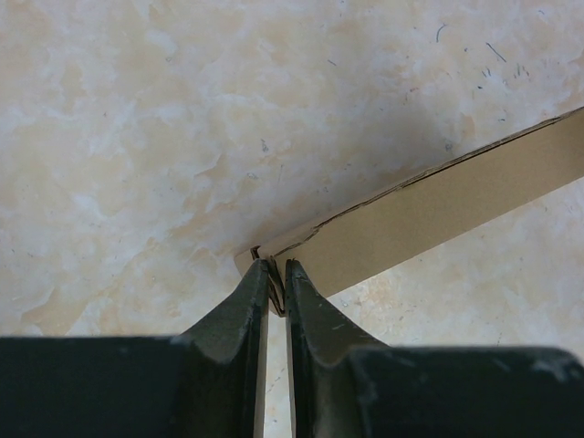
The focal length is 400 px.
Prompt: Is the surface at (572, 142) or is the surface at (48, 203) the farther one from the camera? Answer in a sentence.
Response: Comparing the surface at (48, 203) and the surface at (572, 142), the more distant object is the surface at (48, 203).

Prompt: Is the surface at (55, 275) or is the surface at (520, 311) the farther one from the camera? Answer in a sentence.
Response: Comparing the surface at (520, 311) and the surface at (55, 275), the more distant object is the surface at (520, 311).

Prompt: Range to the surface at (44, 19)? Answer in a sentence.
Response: The estimated depth of the surface at (44, 19) from the camera is 28.0cm.

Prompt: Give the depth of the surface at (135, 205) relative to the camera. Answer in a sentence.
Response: Measured from the camera, the surface at (135, 205) is 27.8cm away.

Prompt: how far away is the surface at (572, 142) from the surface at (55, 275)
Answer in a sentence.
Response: Taking depth into account, the surface at (55, 275) and the surface at (572, 142) are 31.5cm apart.

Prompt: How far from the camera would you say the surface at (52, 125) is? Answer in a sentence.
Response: Seen from the camera, the surface at (52, 125) lies at a depth of 27.3cm.

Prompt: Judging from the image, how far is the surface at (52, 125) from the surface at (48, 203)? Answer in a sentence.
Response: The surface at (48, 203) lies at a distance from the surface at (52, 125) of about 5.7cm.

